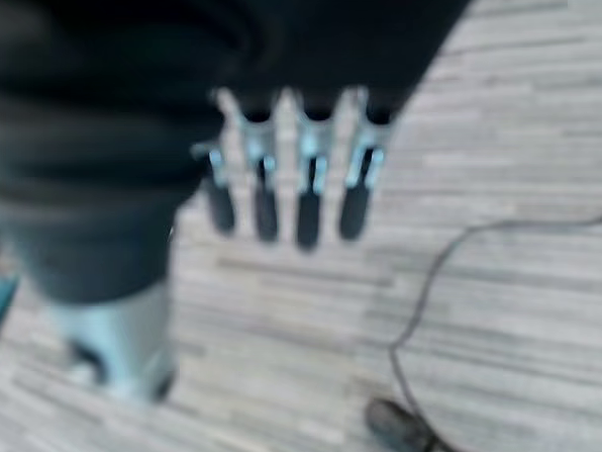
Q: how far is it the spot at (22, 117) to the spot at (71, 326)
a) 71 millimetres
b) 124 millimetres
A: b
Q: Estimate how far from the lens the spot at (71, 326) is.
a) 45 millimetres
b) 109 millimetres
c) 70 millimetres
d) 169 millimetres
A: d
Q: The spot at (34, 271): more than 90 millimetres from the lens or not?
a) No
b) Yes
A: b
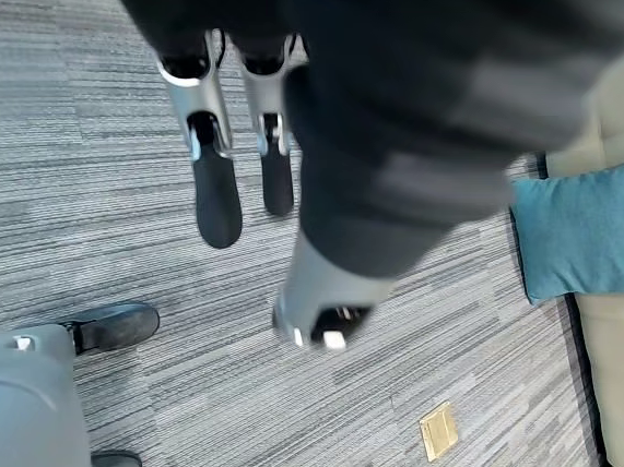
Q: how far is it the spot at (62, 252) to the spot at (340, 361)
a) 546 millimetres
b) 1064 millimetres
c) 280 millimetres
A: a
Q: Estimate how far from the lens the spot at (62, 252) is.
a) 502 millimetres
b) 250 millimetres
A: a
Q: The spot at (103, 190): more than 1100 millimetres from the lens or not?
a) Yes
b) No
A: b
